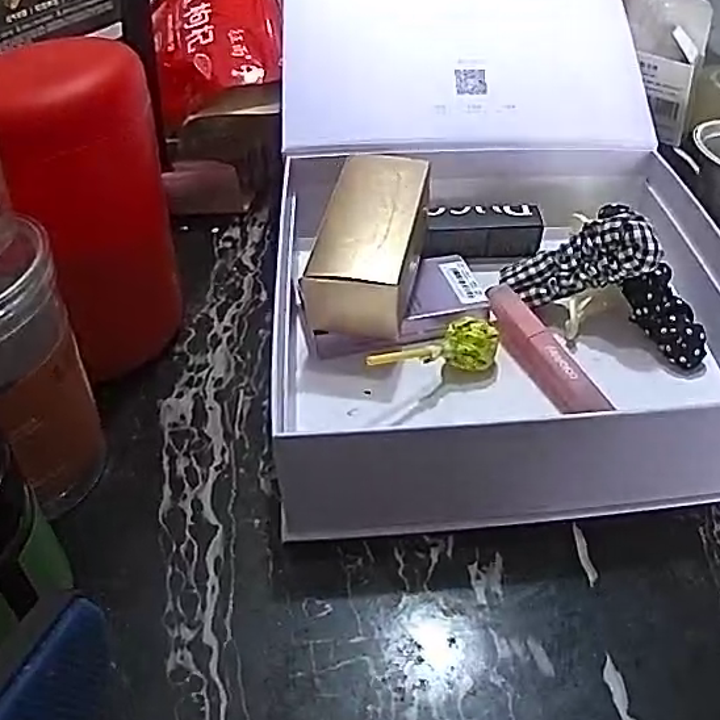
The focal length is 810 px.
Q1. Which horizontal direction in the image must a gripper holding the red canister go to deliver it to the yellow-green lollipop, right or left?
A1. right

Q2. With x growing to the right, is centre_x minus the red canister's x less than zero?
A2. no

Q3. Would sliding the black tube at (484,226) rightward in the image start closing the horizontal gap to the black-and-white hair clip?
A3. yes

